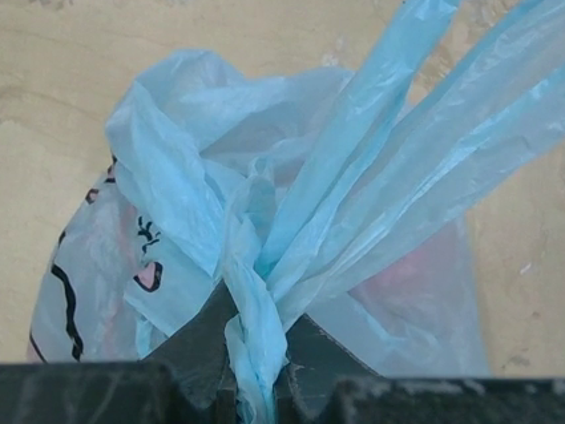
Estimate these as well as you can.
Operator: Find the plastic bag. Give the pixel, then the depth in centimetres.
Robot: (156,177), 20 centimetres
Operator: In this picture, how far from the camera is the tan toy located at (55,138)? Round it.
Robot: I don't see the tan toy anywhere in the frame.
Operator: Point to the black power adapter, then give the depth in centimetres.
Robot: This photo doesn't show any black power adapter.
